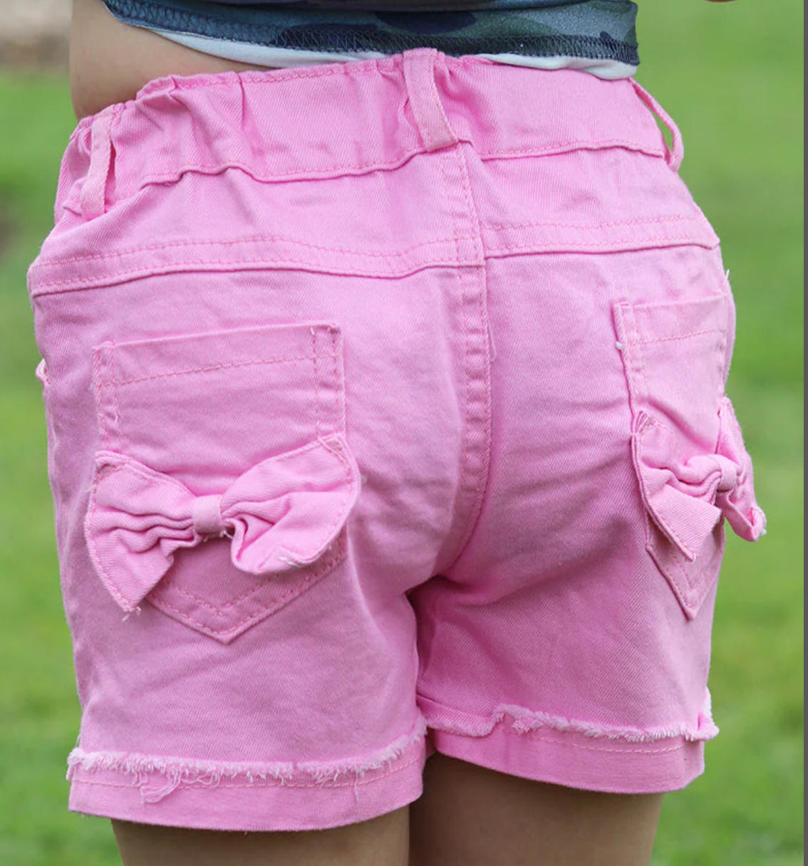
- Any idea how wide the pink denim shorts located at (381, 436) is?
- 9.8 inches
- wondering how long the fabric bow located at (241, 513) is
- Roughly 3.4 inches.
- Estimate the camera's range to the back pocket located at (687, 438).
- Roughly 30.3 inches from the viewpoint.
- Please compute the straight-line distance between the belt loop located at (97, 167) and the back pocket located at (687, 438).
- Looks like 8.6 inches.
